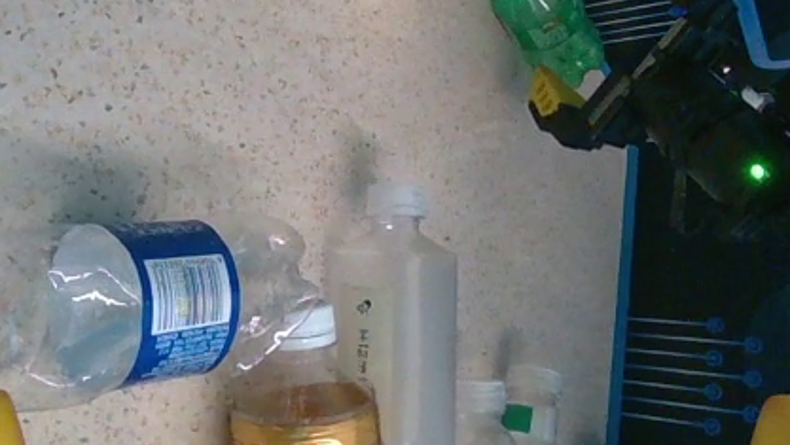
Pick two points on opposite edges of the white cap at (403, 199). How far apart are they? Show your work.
True size ≈ 3.2 cm
Edges: (366, 198), (427, 200)
Size in pixels = √((427 - 366)² + (200 - 198)²) = 61 px
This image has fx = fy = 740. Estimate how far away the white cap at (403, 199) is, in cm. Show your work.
Distance = focal length × true size / size in pixels = 740 × 3.2 / 61 = 38.8 cm
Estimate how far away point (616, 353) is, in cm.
83.3
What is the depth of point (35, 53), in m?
0.262
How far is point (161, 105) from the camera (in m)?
0.309
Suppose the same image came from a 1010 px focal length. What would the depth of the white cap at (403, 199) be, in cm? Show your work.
Distance = focal length × true size / size in pixels = 1010 × 3.2 / 61 = 53.0 cm
